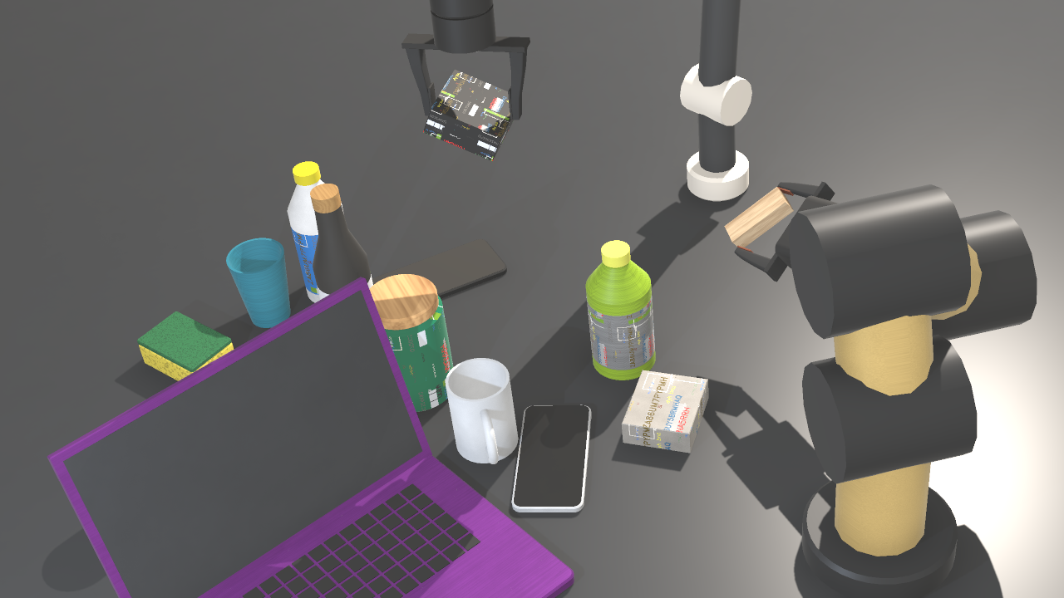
- Range to the box at pixel x=665, y=411 (m)?
- 1.58 meters
- Guess how far the block at pixel x=759, y=218 is from the lens. (in m)
- 1.62 meters
- Which sits in front relative to the camera, pixel x=184, y=56 or the sponge at pixel x=182, y=345?
- The sponge at pixel x=182, y=345
- If I'm looking through this camera, how far away is pixel x=214, y=466 (m)?
- 1.45 meters
